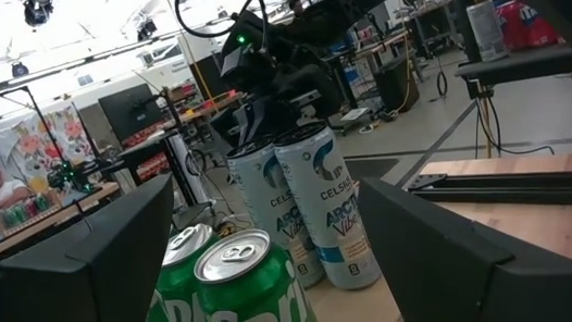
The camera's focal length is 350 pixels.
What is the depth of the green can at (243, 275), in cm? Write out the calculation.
Physical span: about 6.3 cm
Edges: (196, 275), (296, 275)
Apparent span = 296 - 196 = 100 px
Distance = focal length * physical span / apparent span = 350 * 6.3 / 100 = 22.1 cm
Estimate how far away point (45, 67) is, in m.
4.316
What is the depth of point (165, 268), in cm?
25.8
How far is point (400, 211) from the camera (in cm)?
8.3
